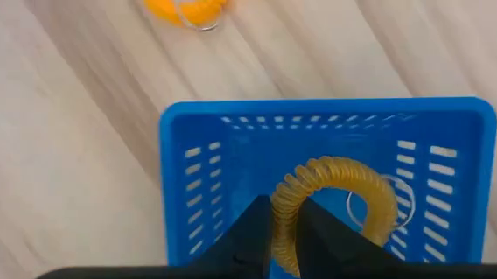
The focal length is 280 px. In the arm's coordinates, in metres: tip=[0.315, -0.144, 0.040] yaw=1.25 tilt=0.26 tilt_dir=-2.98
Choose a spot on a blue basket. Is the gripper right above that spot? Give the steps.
Blue basket: pixel (235, 143)
Going straight down, the gripper lands at: (285, 182)
Error right in the image: about -0.026 m
Error up in the image: about 0.021 m
Image right, in the arm's axes = (cos(yaw), sin(yaw)) = (cos(1.25), sin(1.25)) = (0.315, 0.949)
Image up, in the arm's axes = (-sin(yaw), cos(yaw)) = (-0.949, 0.315)
Move = error right * image right + error up * image up = -0.026 * (0.315, 0.949) + 0.021 * (-0.949, 0.315) = (-0.028, -0.018) m
Goal = tip + move = (0.315, -0.144) + (-0.028, -0.018) = (0.287, -0.162) m
Length of the move = sqrt((-0.028)^2 + (-0.018)^2) = 0.033 m
Lined up (within 0.02 m)? 0.033 >= 0.02, so no
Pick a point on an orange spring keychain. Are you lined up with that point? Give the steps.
Orange spring keychain: pixel (197, 13)
Going straight down, the gripper lands at: (285, 182)
Error right in the image: about -0.044 m
Error up in the image: about 0.085 m
Image right, in the arm's axes = (cos(yaw), sin(yaw)) = (cos(1.25), sin(1.25)) = (0.315, 0.949)
Image up, in the arm's axes = (-sin(yaw), cos(yaw)) = (-0.949, 0.315)
Move = error right * image right + error up * image up = -0.044 * (0.315, 0.949) + 0.085 * (-0.949, 0.315) = (-0.095, -0.015) m
Goal = tip + move = (0.315, -0.144) + (-0.095, -0.015) = (0.220, -0.159) m
Length of the move = sqrt((-0.095)^2 + (-0.015)^2) = 0.096 m
Lined up (within 0.02 m)? 0.096 >= 0.02, so no
